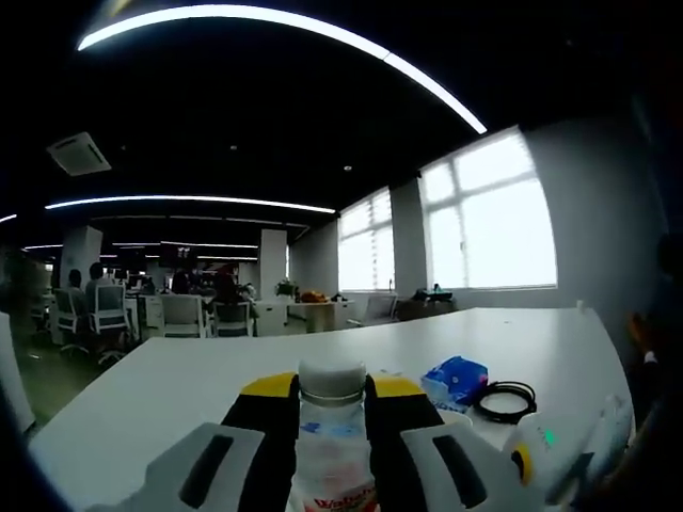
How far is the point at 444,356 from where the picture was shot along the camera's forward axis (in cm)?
58.9

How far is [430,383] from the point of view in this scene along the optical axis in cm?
33.1

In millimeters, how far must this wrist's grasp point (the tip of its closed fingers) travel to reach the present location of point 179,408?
360

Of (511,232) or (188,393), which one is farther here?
(511,232)

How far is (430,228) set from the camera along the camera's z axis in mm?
2970

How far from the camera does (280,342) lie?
0.840m

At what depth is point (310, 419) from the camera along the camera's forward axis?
0.096 m

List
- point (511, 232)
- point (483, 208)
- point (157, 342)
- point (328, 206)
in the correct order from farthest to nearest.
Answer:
point (328, 206) → point (483, 208) → point (511, 232) → point (157, 342)

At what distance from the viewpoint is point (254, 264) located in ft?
16.944

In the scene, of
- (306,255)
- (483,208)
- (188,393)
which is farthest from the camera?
(306,255)

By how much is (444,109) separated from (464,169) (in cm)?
83.5

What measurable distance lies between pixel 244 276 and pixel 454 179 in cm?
480.1

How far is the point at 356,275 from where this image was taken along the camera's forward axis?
4.453m

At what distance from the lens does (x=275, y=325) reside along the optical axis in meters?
3.064

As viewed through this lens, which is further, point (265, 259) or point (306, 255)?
point (306, 255)

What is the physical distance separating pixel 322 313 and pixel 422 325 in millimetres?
2321

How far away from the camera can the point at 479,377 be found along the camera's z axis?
33.4 centimetres

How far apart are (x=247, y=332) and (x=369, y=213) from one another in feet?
9.931

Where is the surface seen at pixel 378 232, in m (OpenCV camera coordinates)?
(0.710, -0.659, 3.953)

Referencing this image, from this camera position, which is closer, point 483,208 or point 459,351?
point 459,351

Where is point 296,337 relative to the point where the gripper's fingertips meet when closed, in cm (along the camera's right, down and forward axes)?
(-18.2, 24.9, 82.3)

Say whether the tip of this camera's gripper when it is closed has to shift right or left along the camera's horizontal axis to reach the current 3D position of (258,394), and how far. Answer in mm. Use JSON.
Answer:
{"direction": "left", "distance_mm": 33}

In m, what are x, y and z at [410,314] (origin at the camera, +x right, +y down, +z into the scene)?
(0.881, 0.552, 2.640)

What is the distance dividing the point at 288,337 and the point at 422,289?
2.276 meters

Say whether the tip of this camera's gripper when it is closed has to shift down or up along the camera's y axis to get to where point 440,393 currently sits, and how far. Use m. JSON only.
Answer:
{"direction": "down", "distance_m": 0.154}

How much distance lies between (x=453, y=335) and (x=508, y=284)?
173.2cm

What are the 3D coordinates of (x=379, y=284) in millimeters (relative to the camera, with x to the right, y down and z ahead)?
(702, 261, 3836)
